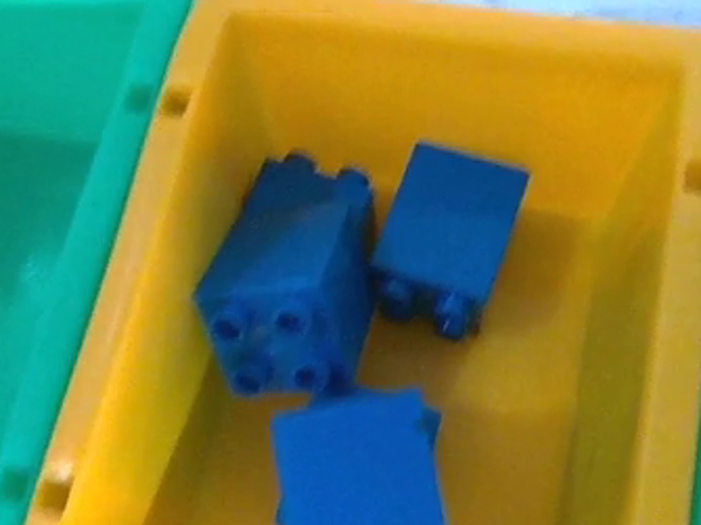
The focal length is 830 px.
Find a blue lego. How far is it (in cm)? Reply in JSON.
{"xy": [444, 237], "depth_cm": 21.3}
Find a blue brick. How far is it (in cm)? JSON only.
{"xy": [283, 293], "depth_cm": 18.8}
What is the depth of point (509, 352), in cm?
23.4
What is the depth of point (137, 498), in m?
0.19
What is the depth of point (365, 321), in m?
0.22
